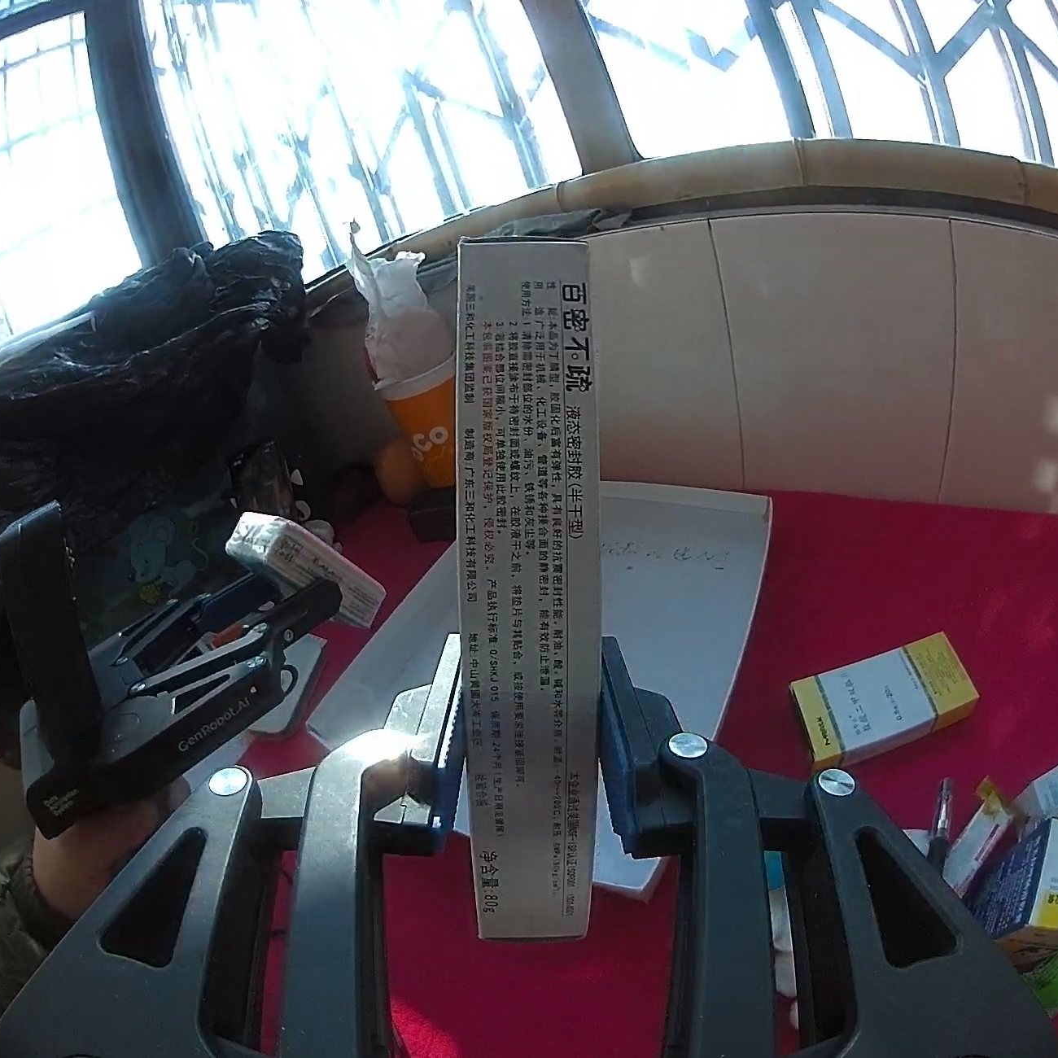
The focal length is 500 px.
object width the long silver Liquid Seal box at pixel x=527, y=530: 2.6 cm
more distant: the long silver Liquid Seal box at pixel x=527, y=530 or the yellow box at pixel x=881, y=701: the yellow box
